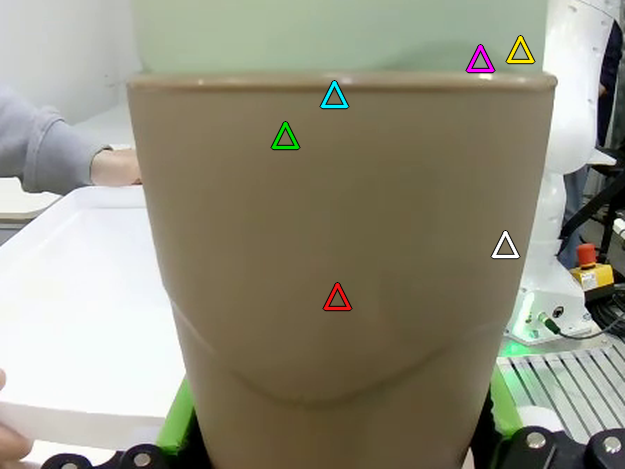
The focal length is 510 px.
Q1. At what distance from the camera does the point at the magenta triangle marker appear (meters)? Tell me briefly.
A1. Roughly 0.068 m.

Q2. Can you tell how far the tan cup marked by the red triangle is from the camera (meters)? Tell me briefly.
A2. Depth: 0.073 m.

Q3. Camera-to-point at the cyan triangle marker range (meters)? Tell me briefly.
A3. About 0.060 m from the camera.

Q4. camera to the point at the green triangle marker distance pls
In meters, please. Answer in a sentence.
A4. It's roughly 0.063 m from the lens.

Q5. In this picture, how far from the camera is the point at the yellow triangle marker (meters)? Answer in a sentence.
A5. It's roughly 0.069 m from the lens.

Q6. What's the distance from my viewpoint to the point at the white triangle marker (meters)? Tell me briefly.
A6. 0.077 m or so.

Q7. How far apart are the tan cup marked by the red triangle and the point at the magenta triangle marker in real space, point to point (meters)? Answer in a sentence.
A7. They're about 0.040 m apart.

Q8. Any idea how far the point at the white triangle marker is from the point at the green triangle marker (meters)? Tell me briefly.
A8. ~0.039 m

